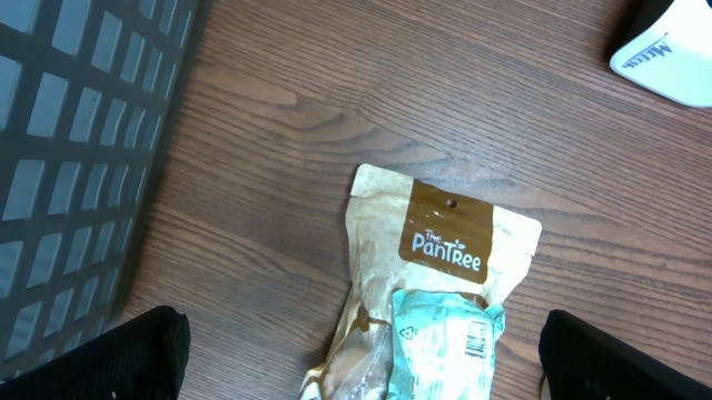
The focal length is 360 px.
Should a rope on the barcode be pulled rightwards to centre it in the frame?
no
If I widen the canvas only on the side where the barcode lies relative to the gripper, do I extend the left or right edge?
right
